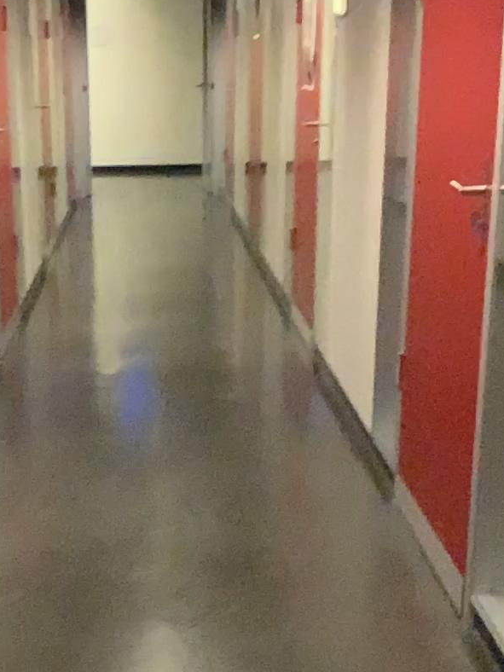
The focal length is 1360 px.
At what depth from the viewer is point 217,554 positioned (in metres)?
3.87

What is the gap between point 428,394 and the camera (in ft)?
12.4

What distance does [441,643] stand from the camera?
3.26m

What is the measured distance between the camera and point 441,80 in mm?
3672

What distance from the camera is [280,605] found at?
11.5 feet

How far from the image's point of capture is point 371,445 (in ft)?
15.0

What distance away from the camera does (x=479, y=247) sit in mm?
3511
